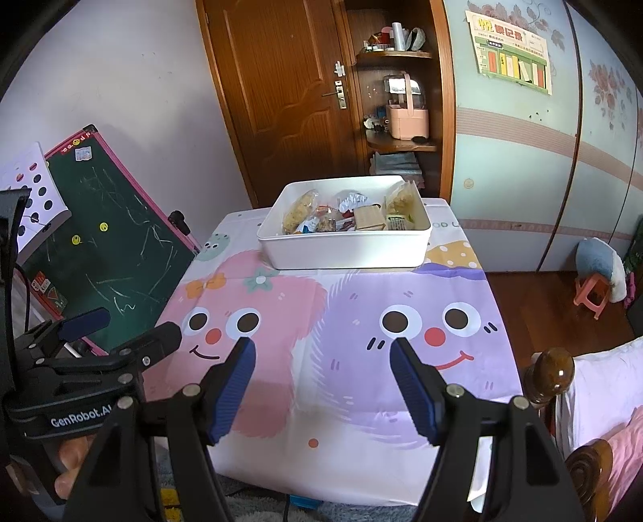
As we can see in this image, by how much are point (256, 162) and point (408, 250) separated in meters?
1.569

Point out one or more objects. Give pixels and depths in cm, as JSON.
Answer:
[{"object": "tan box", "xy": [367, 219], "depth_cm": 45.1}, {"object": "brown wooden door", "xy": [289, 88], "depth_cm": 120.1}, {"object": "yellowish bag", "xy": [298, 211], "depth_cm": 51.6}]

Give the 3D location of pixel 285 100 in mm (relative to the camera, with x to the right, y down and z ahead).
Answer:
(-233, -1128, 1264)

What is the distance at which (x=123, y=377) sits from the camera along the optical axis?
0.073 meters

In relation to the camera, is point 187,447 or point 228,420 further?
point 228,420

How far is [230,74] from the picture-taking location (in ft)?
3.693

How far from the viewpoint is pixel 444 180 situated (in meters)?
0.891

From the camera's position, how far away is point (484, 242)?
108.3 cm

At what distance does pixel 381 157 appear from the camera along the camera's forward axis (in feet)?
4.351

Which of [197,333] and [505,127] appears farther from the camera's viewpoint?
[505,127]

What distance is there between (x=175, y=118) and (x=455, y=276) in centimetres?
141.3

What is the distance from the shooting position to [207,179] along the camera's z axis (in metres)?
1.289

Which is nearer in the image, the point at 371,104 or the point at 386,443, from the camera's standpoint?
the point at 386,443

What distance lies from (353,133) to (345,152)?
0.465 ft

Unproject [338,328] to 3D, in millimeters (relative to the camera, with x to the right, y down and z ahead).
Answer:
(25, 80, 375)

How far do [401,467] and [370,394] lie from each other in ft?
0.358

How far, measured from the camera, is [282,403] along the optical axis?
29.9cm

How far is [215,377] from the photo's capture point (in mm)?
85
